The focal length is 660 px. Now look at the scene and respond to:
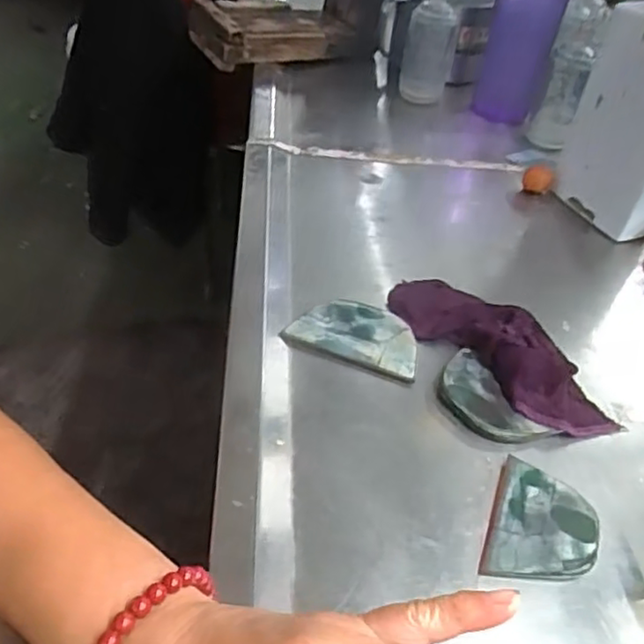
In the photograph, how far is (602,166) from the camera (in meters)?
0.635

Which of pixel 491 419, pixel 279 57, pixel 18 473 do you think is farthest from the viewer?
pixel 279 57

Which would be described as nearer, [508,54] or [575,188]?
[575,188]

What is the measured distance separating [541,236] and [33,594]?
0.566 metres

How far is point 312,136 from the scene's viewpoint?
0.797m

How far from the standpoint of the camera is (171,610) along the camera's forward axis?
236 millimetres

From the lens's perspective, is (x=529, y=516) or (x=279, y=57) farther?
(x=279, y=57)

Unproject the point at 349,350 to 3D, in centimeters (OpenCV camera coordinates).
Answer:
(2.0, 2.1, 46.3)

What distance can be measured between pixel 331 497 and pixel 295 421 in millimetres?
61

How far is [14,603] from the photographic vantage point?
0.239 meters

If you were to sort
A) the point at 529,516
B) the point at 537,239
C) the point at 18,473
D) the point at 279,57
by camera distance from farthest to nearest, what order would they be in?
the point at 279,57 → the point at 537,239 → the point at 529,516 → the point at 18,473

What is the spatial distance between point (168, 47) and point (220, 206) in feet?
1.190

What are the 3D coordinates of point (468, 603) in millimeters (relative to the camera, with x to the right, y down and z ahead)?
(52, 99, 220)

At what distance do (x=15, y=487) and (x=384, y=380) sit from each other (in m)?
0.248

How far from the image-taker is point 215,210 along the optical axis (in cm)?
156.3

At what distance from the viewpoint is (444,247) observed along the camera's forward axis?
692 millimetres

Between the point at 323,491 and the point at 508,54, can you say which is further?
the point at 508,54

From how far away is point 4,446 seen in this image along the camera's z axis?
0.293m

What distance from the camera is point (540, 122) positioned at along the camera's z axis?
0.778 m

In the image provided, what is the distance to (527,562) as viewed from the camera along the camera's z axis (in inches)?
13.57

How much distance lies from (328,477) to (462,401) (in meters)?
0.109

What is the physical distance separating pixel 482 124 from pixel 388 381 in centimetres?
46.4

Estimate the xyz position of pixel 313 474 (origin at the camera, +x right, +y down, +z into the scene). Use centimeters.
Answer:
(-0.5, 9.2, 38.5)
